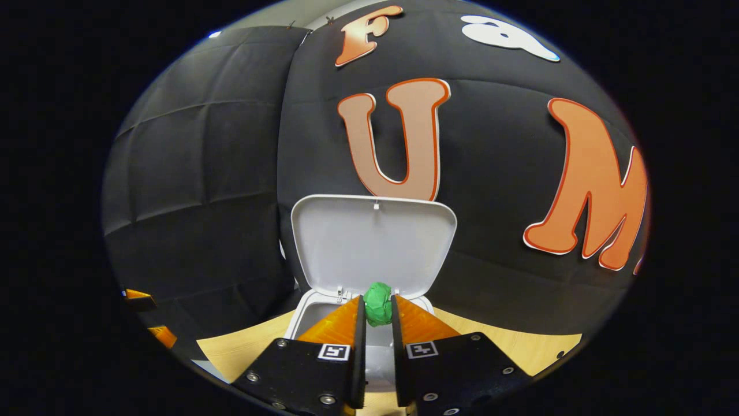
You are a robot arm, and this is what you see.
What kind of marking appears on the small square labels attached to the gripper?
The labels bear black-and-white square patterns resembling fiducial markers.
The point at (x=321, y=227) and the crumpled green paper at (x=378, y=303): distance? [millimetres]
136
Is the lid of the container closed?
No, it is not.
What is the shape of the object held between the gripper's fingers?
It is an irregular, roughly rounded lump.
